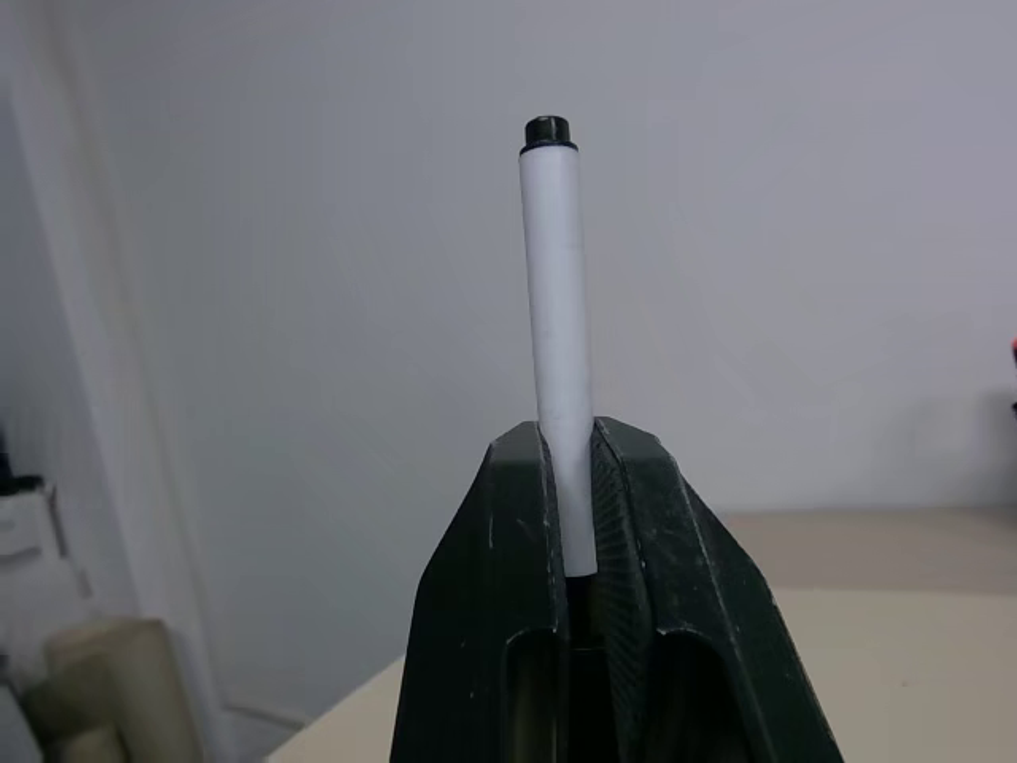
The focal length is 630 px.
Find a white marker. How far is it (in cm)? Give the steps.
Pixel: (549, 159)
Opposite edges: (546, 116), (572, 576)
Size in pixels = √((572 - 546)² + (576 - 116)²) = 461 px
Physical size ≈ 6.7 cm
Distance = focal length · physical size / size in pixels = 630 · 6.7 / 461 = 9.2 cm
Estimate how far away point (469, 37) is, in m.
0.786
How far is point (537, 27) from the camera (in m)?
0.758
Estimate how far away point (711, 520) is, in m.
0.069
